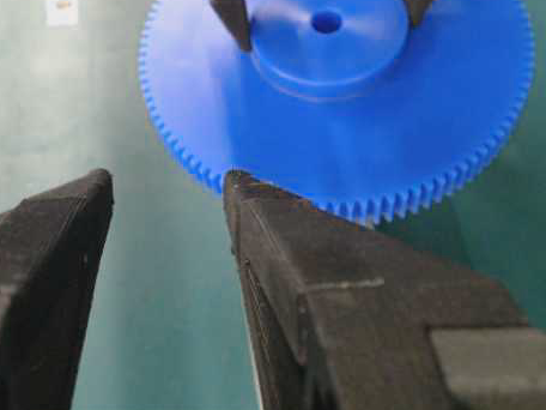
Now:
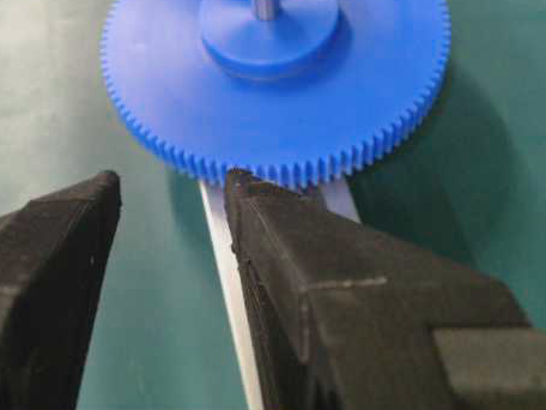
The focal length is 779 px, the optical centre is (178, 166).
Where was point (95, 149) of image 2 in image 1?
[130, 196]
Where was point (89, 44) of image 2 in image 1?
[130, 83]
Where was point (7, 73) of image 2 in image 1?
[46, 105]
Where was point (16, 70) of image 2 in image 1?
[54, 102]
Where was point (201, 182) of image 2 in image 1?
hidden
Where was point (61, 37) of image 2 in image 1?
[103, 72]
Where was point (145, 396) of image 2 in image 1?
out of view
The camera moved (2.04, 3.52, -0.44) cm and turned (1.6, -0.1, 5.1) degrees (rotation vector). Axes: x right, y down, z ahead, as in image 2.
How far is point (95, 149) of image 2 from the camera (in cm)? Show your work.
In image 1: (130, 196)
Lens distortion: small
With the camera's turn undone = (130, 196) rotated by (-1.6, 0.1, -5.1) degrees = (135, 222)
Disparity in y = 222 − 149 = 73 px
Pixels from centre = 222 − 166 = 56 px
Depth = (focal length × move down − pixels from centre × move ahead) ÷ disparity = (779 × 3.52 − 56 × (-0.44)) ÷ 73 = (2742.08 − (-24.64)) ÷ 73 = 2766.72 ÷ 73 = 37.9 cm
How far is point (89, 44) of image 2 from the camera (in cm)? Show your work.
In image 1: (130, 83)
Lens distortion: small
With the camera's turn undone = (130, 83) rotated by (-1.6, 0.1, -5.1) degrees = (125, 109)
Disparity in y = 109 − 44 = 65 px
Pixels from centre = 109 − 166 = -57 px
Depth = (focal length × move down − pixels from centre × move ahead) ÷ disparity = (779 × 3.52 − (-57) × (-0.44)) ÷ 65 = (2742.08 − 25.08) ÷ 65 = 2717 ÷ 65 = 41.8 cm
